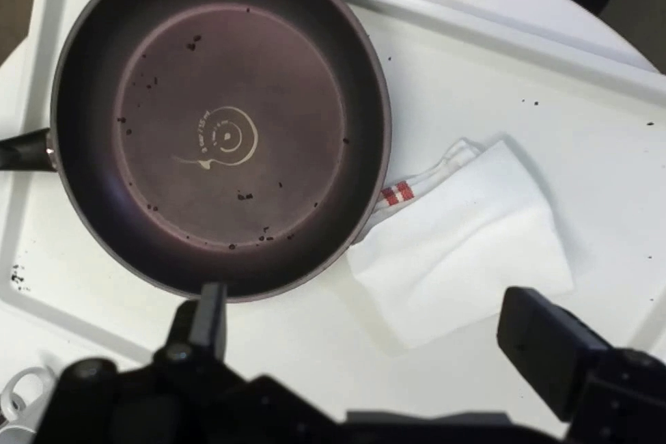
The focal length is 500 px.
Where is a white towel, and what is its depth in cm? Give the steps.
Position in the image: (464, 246)
Edge pixels: (382, 317), (549, 204)
Apparent size = sqrt((549 - 382)**2 + (317 - 204)**2) = 202 px
True size ~ 18.4 cm
Distance = focal length * true size / apparent size = 500 * 18.4 / 202 = 45.5 cm
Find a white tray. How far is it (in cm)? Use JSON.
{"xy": [600, 163], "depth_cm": 43.1}
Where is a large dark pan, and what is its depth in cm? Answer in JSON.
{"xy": [239, 76], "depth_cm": 48.1}
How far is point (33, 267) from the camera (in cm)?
60.2
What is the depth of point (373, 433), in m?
0.090
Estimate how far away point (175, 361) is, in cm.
11.0
